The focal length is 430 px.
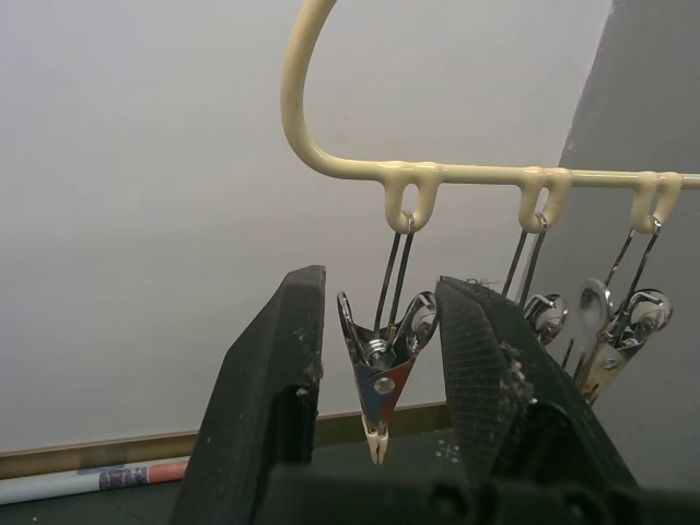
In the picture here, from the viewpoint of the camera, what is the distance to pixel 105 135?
487 millimetres

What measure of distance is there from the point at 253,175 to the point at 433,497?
537 millimetres

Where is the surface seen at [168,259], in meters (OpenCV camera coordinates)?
(-0.244, -0.004, 0.578)

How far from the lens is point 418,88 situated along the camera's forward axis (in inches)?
21.54

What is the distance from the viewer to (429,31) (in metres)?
0.517

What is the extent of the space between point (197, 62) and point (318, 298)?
47.7cm

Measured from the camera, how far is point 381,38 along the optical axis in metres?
0.503

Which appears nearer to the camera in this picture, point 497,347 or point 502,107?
point 497,347

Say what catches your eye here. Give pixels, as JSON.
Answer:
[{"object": "end metal clip", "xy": [381, 365]}]

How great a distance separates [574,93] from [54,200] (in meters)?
0.715

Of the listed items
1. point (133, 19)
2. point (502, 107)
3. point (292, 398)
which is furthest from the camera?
point (502, 107)

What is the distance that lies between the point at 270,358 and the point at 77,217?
56.3 centimetres

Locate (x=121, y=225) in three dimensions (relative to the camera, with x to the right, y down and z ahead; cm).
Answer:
(-28.9, -4.7, 54.2)

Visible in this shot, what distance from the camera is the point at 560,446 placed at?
0.062 m

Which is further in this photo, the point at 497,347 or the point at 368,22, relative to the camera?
the point at 368,22

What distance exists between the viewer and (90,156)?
1.621 ft

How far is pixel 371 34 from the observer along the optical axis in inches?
19.61

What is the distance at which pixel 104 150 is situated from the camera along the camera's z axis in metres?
0.494
